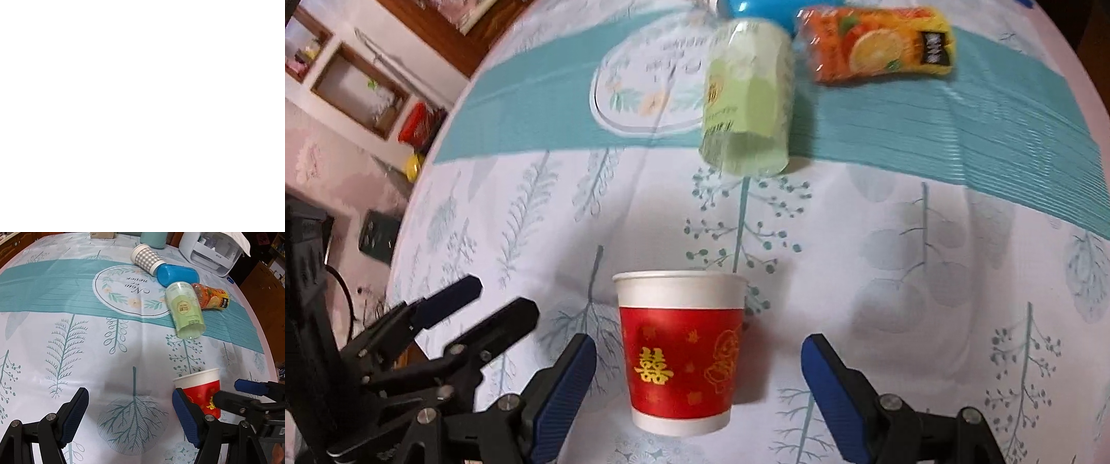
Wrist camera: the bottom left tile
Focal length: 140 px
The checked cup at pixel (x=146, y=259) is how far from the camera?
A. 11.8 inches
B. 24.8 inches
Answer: A
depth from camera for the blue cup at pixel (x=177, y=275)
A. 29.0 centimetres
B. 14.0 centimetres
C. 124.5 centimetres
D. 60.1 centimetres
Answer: A
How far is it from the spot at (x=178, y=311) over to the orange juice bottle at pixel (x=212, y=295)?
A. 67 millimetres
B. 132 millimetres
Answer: B
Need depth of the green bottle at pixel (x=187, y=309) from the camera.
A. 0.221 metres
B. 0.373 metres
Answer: A
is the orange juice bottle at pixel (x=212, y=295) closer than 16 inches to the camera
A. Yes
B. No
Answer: A
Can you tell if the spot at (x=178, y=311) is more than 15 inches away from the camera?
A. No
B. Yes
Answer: A
